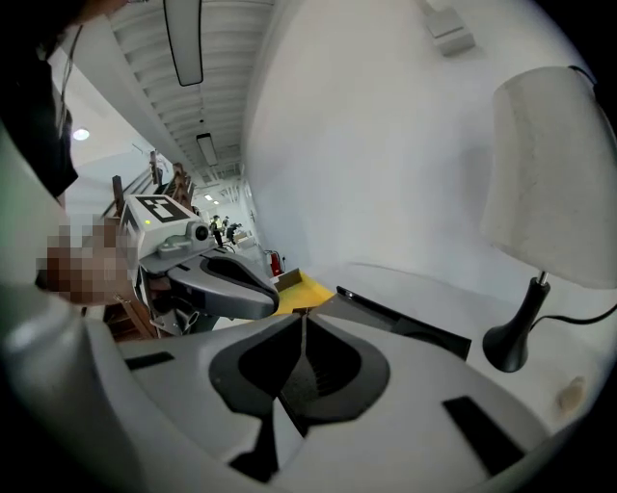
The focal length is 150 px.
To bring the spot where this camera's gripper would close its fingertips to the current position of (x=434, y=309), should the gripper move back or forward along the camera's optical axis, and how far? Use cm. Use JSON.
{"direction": "forward", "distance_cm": 13.5}

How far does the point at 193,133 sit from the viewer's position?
1677 mm

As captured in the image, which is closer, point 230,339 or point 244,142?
point 230,339

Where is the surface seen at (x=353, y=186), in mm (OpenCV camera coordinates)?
(175, -207, 498)

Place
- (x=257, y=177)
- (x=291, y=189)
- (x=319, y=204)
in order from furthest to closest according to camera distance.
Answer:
(x=257, y=177)
(x=291, y=189)
(x=319, y=204)

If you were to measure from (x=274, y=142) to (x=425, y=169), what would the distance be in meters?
1.104

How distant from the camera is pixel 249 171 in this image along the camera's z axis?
2.313m

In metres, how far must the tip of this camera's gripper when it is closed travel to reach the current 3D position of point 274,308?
0.026

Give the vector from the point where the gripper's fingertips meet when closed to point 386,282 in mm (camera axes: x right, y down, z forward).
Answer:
(244, 64, 282)

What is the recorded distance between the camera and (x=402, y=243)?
390mm

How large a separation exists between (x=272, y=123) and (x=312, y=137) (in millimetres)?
616

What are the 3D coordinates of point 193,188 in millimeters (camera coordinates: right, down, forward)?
(-2868, -1404, 3059)

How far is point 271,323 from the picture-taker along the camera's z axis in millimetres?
90

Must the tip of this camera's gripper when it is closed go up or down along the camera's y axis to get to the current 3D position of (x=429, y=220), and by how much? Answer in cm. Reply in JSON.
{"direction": "up", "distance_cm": 10.8}

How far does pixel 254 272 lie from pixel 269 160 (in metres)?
1.362

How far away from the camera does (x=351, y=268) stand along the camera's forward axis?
20.49 inches

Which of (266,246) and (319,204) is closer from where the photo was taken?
(319,204)

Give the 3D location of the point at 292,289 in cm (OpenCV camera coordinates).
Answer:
(-4.2, 15.4, 46.8)

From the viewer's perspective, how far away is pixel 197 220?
0.503 ft

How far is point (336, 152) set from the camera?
50.4 centimetres

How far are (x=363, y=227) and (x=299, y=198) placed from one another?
536 mm

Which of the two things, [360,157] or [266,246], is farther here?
[266,246]

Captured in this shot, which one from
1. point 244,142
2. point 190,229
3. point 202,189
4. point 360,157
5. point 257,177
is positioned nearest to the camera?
point 190,229

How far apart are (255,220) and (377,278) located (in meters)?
2.941

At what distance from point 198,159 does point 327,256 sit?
362.0 cm

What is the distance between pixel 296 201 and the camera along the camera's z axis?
98.3 centimetres

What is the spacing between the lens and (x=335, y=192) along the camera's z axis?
595 mm
